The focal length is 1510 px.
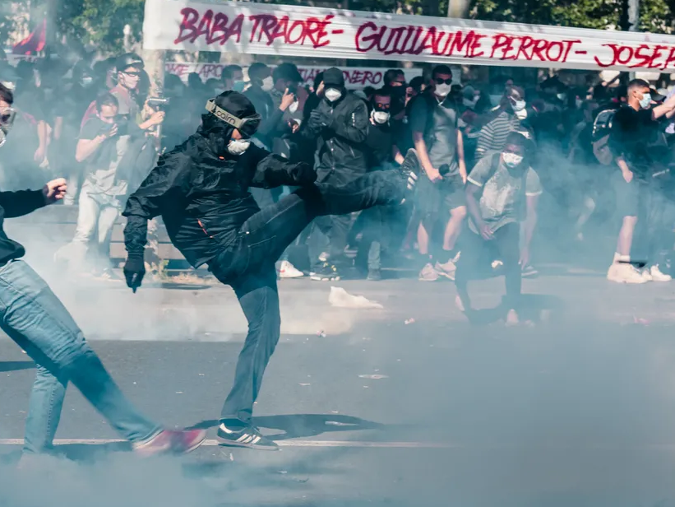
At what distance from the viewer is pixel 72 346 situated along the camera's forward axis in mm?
5898

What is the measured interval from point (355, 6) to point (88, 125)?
27.7m

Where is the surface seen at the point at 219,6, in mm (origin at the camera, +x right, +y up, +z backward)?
(-880, 1850, -11242)

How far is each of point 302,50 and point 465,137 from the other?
7.79ft

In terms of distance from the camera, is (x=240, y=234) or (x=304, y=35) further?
(x=304, y=35)

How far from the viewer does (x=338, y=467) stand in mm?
6357

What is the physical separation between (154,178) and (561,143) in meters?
9.38

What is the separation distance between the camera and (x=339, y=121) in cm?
1163

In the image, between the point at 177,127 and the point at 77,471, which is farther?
the point at 177,127

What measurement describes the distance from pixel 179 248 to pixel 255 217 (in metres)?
0.37

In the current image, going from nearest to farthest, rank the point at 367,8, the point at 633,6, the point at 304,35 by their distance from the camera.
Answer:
the point at 304,35 < the point at 633,6 < the point at 367,8

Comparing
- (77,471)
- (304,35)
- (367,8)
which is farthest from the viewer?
(367,8)

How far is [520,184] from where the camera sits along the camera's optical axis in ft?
34.1

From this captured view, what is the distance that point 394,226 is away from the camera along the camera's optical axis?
12543 mm

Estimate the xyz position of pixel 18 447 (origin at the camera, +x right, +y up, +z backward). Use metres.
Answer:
(-1.39, -0.84, -6.54)

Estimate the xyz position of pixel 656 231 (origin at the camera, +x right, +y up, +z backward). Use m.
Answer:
(2.68, 0.18, -12.72)

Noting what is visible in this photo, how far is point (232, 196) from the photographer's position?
6.72 meters

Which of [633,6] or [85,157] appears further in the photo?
[633,6]

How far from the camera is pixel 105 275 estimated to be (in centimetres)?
1178

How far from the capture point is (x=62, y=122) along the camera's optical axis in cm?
1496

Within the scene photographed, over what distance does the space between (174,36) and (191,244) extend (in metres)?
4.78

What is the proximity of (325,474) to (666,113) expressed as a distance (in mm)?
7513

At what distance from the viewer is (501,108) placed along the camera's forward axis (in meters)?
11.1
